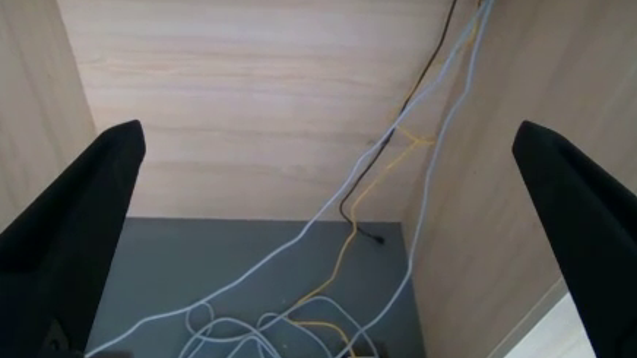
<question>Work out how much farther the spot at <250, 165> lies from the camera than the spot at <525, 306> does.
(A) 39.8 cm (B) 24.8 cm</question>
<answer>(A)</answer>
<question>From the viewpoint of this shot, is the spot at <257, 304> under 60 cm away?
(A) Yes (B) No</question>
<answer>(B)</answer>
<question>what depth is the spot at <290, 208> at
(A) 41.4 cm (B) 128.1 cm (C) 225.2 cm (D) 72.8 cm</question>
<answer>(B)</answer>
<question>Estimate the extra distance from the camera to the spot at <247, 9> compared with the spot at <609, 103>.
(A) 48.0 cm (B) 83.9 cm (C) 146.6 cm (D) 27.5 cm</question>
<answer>(D)</answer>
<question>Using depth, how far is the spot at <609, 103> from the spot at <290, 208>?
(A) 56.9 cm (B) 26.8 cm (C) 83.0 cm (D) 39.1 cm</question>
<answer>(C)</answer>
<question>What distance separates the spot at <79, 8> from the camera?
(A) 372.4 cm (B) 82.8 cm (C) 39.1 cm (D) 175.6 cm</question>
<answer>(B)</answer>
